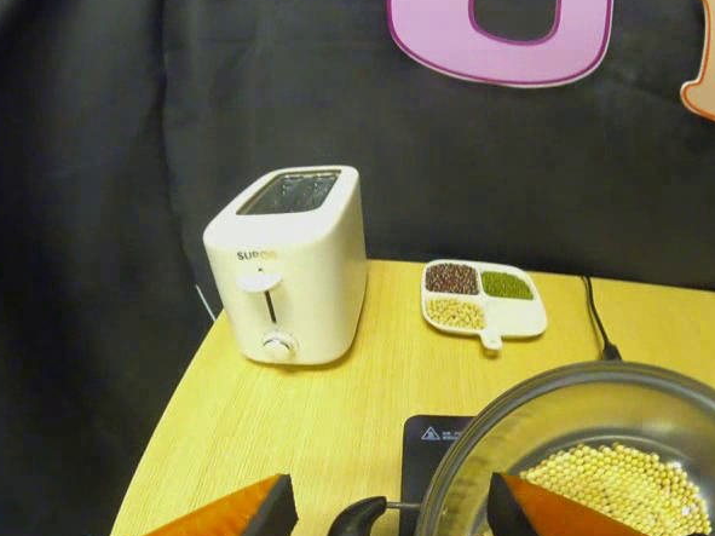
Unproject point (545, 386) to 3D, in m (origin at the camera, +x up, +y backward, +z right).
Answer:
(-0.075, -0.192, 0.107)

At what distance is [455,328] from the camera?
0.41 metres

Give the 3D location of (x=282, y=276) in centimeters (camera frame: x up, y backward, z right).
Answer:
(-0.7, -31.9, -6.3)

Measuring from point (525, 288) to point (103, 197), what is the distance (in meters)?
0.57

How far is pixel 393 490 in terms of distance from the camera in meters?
0.25

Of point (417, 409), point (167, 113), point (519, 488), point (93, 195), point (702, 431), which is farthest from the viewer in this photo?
point (167, 113)

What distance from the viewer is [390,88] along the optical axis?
0.43 meters

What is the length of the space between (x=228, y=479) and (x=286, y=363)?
0.15 m

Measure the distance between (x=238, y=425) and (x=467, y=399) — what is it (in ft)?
0.70

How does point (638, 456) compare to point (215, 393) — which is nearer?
point (638, 456)

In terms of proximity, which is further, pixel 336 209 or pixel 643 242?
pixel 643 242

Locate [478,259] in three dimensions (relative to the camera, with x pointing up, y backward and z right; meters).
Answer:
(0.017, -0.542, 0.175)

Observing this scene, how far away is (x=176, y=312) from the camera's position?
55.2cm

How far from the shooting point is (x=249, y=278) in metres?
0.32

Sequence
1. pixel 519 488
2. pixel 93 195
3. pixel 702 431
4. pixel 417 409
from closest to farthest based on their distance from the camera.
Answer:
1. pixel 519 488
2. pixel 702 431
3. pixel 417 409
4. pixel 93 195

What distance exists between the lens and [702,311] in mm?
436

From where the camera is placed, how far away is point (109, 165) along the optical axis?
402 millimetres

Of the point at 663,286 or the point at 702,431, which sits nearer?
the point at 702,431

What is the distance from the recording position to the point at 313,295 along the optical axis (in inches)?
13.03

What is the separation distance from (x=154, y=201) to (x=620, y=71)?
0.64m

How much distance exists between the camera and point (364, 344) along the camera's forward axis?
40.7 centimetres

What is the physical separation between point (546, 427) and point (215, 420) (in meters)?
0.28

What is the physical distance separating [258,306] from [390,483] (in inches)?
8.06
